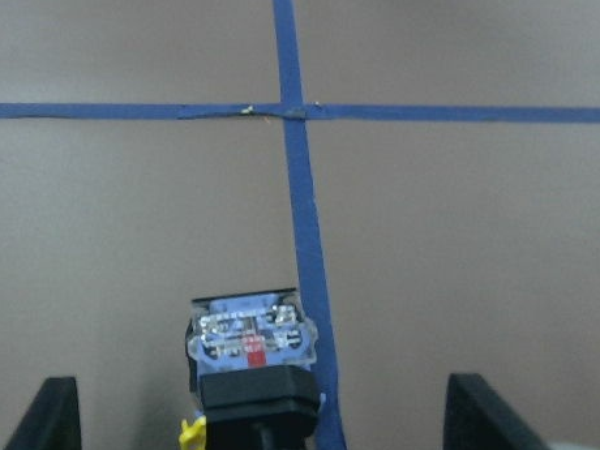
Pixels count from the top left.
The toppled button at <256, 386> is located 0.1 inches from the end effector's fingertips.
